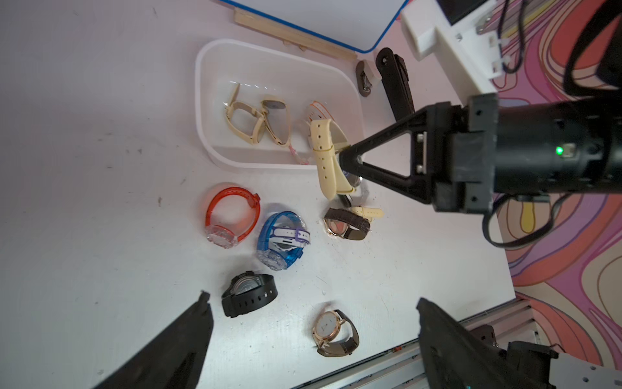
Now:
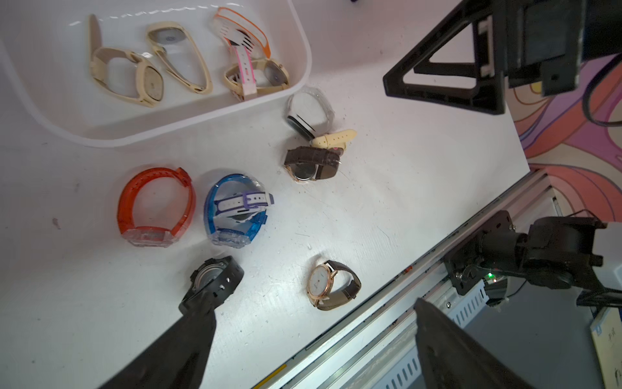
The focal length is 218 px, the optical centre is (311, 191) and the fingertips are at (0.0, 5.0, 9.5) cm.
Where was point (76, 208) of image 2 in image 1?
[178, 196]
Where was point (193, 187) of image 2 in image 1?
[260, 210]
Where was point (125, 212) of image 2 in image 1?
[210, 211]
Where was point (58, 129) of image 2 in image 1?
[204, 138]
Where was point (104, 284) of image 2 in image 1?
[170, 260]
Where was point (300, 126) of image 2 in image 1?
[342, 194]
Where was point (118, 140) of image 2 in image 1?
[228, 160]
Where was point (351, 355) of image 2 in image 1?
out of view
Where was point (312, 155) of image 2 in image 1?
[350, 218]
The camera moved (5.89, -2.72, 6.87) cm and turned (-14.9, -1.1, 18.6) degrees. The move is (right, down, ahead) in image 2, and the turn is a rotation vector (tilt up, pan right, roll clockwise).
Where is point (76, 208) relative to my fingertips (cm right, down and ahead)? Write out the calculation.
Same point in image 1: (178, 196)
Lens distortion: small
With the camera's turn undone = (178, 196) rotated by (14.9, 1.1, -18.6) degrees = (183, 182)
Disparity in x = 183 - 76 = 107 px
Pixels from centre = 183 - 311 = -128 px
Depth = (focal length * move right - pixels from centre * move ahead) / disparity = (218 * 5.89 - (-128) * 6.87) / 107 = (1284.02 - (-879.36)) / 107 = 2163.38 / 107 = 20.2 cm
Right of the camera = (x - centre x) * depth / focal length = (76 - 311) * 20.2 / 218 = -21.8 cm
Down from the camera = (y - centre y) * depth / focal length = (208 - 191) * 20.2 / 218 = 1.6 cm
Offset = (right, down, depth) - fingertips = (-21.8, 1.6, 20.2) - (0.0, 5.0, 9.5) = (-21.8, -3.4, 10.7) cm
Between the fingers? no
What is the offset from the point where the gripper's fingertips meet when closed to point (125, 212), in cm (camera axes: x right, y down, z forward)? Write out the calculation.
Same point in image 1: (210, 211)
Lens distortion: small
With the camera's turn undone = (210, 211) rotated by (14.9, 1.1, -18.6) degrees = (218, 185)
Disparity in x = 218 - 125 = 93 px
Pixels from centre = 218 - 311 = -93 px
Depth = (focal length * move right - pixels from centre * move ahead) / disparity = (218 * 5.89 - (-93) * 6.87) / 93 = (1284.02 - (-638.91)) / 93 = 1922.93 / 93 = 20.7 cm
Right of the camera ~ -17.8 cm
Down from the camera ~ 1.9 cm
Offset = (right, down, depth) - fingertips = (-17.8, 1.9, 20.7) - (0.0, 5.0, 9.5) = (-17.8, -3.1, 11.2) cm
Between the fingers? no
